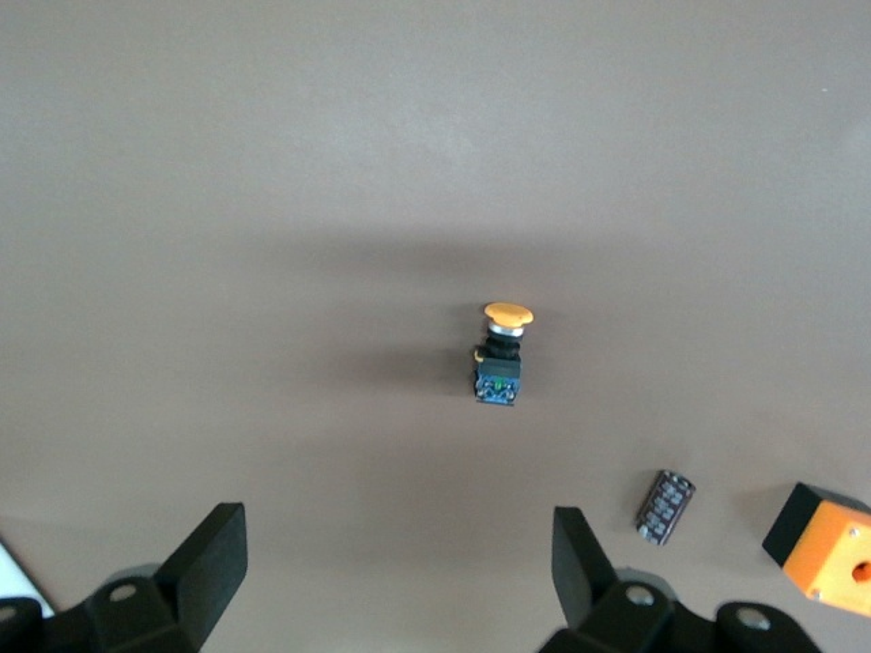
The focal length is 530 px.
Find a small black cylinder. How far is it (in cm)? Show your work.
Position in the image: (663, 506)
Edge pixels: (645, 538), (680, 475)
Span in the image = √((680 − 645)² + (538 − 475)²) = 72 px
Physical span ≈ 6.6 cm
Distance from the camera = focal length × physical span / span in the image = 530 × 6.6 / 72 = 48.6 cm
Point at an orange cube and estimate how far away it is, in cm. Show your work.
Position in the image: (822, 546)
Edge pixels: (810, 598), (843, 495)
Span in the image = √((843 − 810)² + (598 − 495)²) = 108 px
Physical span ≈ 9.8 cm
Distance from the camera = focal length × physical span / span in the image = 530 × 9.8 / 108 = 48.1 cm
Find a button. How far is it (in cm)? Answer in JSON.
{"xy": [504, 358], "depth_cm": 43.1}
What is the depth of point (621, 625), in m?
0.097
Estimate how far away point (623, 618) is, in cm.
9.8
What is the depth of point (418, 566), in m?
0.509
